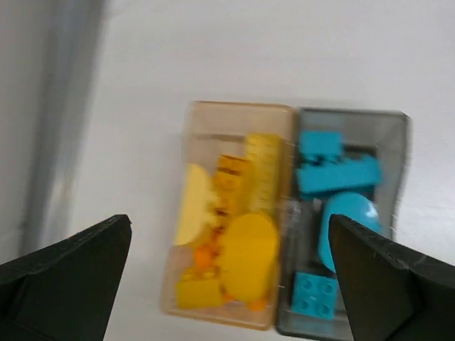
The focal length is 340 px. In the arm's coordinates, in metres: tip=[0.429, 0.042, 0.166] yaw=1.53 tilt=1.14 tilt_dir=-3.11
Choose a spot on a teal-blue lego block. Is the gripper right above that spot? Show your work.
Teal-blue lego block: pixel (316, 291)
Going straight down, the gripper lands at: (251, 238)
Gap right in the image ≈ 0.046 m
Gap up in the image ≈ -0.038 m
Image right, in the arm's axes = (cos(yaw), sin(yaw)) = (cos(1.53), sin(1.53)) = (0.041, 0.999)
Image up, in the arm's axes = (-sin(yaw), cos(yaw)) = (-0.999, 0.041)
Move = gap right × image right + gap up × image up = 0.046 × (0.041, 0.999) + (-0.038) × (-0.999, 0.041) = (0.040, 0.044) m
New position = tip + move = (0.429, 0.042) + (0.040, 0.044) = (0.469, 0.086) m
Length of the move = √(0.040² + 0.044²) = 0.059 m
Lined up (within 0.02 m)? 0.059 ≥ 0.02, so no
